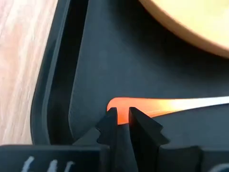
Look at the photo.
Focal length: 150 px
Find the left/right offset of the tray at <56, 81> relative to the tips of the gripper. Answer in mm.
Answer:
left 46
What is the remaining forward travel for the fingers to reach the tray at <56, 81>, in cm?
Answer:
0.7
